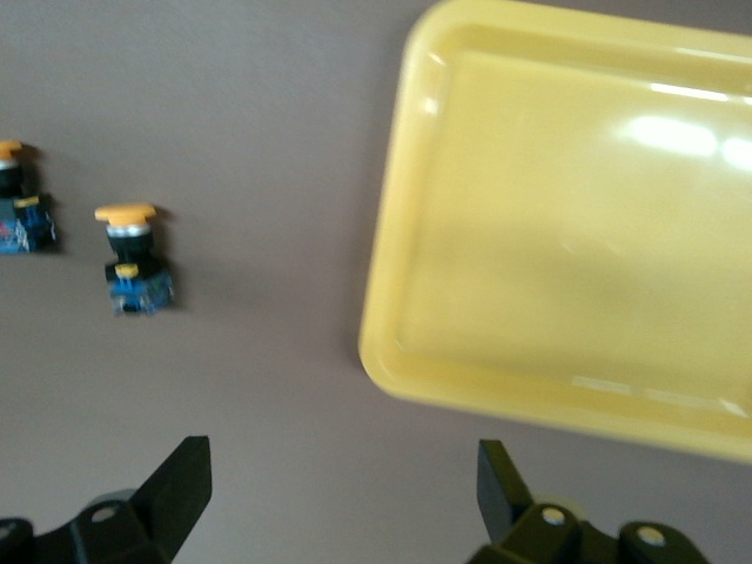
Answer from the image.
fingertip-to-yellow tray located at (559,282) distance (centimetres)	22.6
